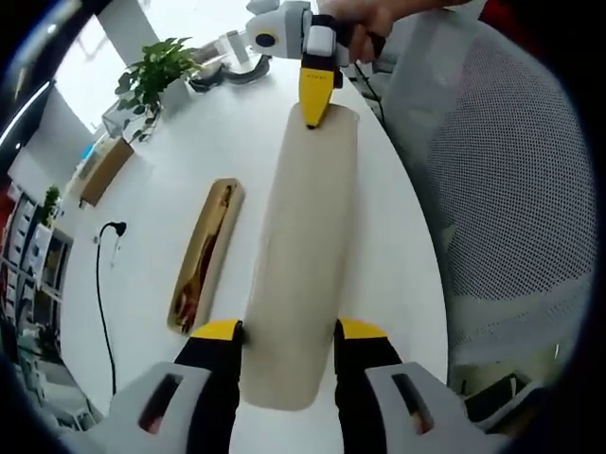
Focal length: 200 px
| the surface at 221,156 depth beyond the surface at 388,310 (m) | 0.180 |
| depth of the surface at 282,59 (m) | 0.653 |
| the surface at 438,92 or the surface at 307,375 farther away | surface at 438,92 |
